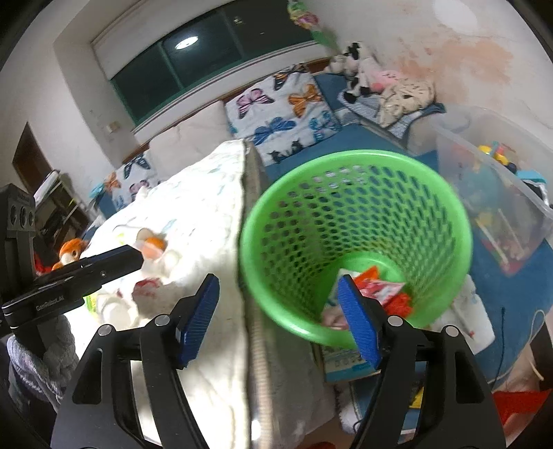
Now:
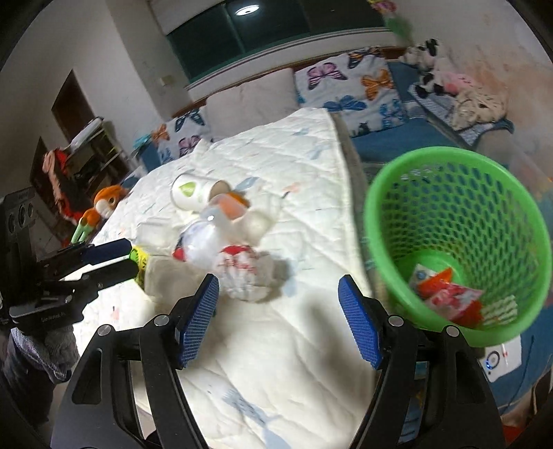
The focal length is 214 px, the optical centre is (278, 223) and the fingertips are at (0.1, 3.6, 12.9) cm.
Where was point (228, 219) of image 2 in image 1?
[149, 260]
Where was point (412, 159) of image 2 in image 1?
[300, 173]
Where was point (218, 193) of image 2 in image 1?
[142, 239]
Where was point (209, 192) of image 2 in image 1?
[135, 239]
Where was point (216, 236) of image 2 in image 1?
[138, 274]
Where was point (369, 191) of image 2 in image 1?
[251, 215]
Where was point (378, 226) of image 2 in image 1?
[255, 248]
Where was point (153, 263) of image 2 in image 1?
[102, 300]
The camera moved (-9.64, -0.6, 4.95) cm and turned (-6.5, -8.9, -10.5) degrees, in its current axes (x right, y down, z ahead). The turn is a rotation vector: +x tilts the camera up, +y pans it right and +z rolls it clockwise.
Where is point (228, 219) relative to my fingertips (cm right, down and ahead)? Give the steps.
Same point in image 1: (149, 260)
Lens distortion: too large to triangulate
Depth by eye ~ 26.3 cm
Right of the camera = (x - centre x) * depth / focal length = (228 - 278) * 26.3 / 214 = -6.1 cm
Down from the camera = (y - centre y) * depth / focal length = (219 - 223) * 26.3 / 214 = -0.5 cm
From the fingertips = (right, down, depth) - fingertips = (-6.1, -0.5, 26.3) - (0.1, 3.6, 12.9) = (-6.2, -4.1, 13.4) cm
Between the fingers? no
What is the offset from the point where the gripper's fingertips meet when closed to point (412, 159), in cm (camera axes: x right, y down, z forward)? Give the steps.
Same point in image 1: (300, 173)
Lens distortion: too large to triangulate
Depth by eye ~ 24.6 cm
Right of the camera ~ 18.8 cm
Down from the camera ~ -8.9 cm
From the fingertips = (right, down, depth) - fingertips = (18.8, -8.9, 24.6) - (0.1, 3.6, 12.9) = (18.7, -12.5, 11.7) cm
Between the fingers? no
